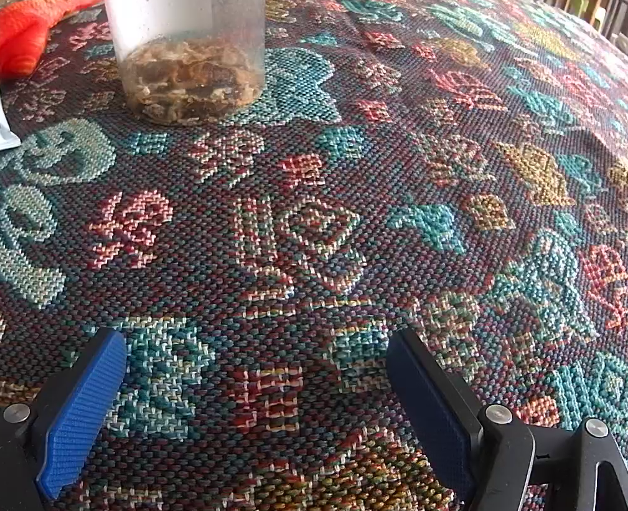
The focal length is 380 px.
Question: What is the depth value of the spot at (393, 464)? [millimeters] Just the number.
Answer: 104

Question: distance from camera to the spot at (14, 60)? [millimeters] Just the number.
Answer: 193

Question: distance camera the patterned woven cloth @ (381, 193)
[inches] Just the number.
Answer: 6.7

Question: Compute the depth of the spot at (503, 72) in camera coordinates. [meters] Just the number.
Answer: 0.275

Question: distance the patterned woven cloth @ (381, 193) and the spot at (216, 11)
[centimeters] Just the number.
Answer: 11.3

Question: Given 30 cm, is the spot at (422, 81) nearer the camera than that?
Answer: yes

